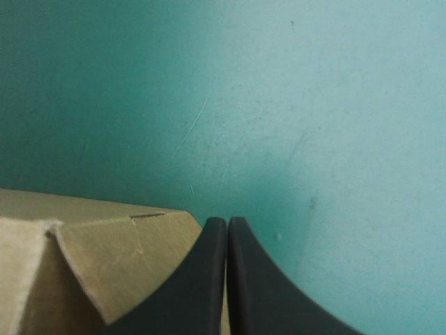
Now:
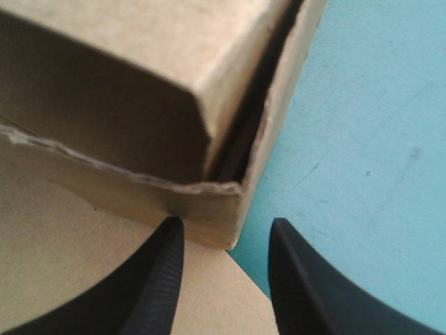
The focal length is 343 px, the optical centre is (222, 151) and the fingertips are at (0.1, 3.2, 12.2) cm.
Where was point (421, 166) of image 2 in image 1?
[321, 213]
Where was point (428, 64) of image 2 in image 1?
[299, 111]
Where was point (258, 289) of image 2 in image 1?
out of view
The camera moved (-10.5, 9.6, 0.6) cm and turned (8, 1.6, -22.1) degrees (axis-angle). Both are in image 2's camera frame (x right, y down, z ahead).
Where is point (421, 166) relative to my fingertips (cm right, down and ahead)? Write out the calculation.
Same point in image 1: (321, 213)
Lens distortion: small
With the camera's turn undone = (321, 213) rotated by (-8, -1.6, 22.1) degrees = (274, 295)
Shift in x = 274 − 421 = -147 px
Pixels from centre = 274 − 222 = 52 px
Depth = (focal length × move right − pixels from centre × move ahead) / shift = (343 × (-10.5) − 52 × 0.6) / (-147) = (-3601.5 − 31.2) / (-147) = -3632.7 / (-147) = 24.7 cm
Right of the camera = (x − centre x) × depth / focal length = (421 − 222) × 24.7 / 343 = 14.3 cm
Down from the camera = (y − centre y) × depth / focal length = (166 − 151) × 24.7 / 343 = 1.1 cm
Offset = (right, down, depth) − fingertips = (14.3, 1.1, 24.7) − (0.1, 3.2, 12.2) = (14.2, -2.1, 12.5) cm
Would closing now pinch that exact spot? no
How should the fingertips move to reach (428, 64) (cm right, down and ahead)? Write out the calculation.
Same point in image 1: (299, 111)
Lens distortion: small
With the camera's turn undone = (299, 111) rotated by (-8, -1.6, 22.1) degrees = (289, 188)
Shift in x = 289 − 428 = -139 px
Pixels from centre = 289 − 222 = 67 px
Depth = (focal length × move right − pixels from centre × move ahead) / shift = (343 × (-10.5) − 67 × 0.6) / (-139) = (-3601.5 − 40.2) / (-139) = -3641.7 / (-139) = 26.2 cm
Right of the camera ≈ 15.5 cm
Down from the camera ≈ -6.5 cm
Offset = (right, down, depth) − fingertips = (15.5, -6.5, 26.2) − (0.1, 3.2, 12.2) = (15.4, -9.7, 14.0) cm
Would closing now pinch that exact spot? no
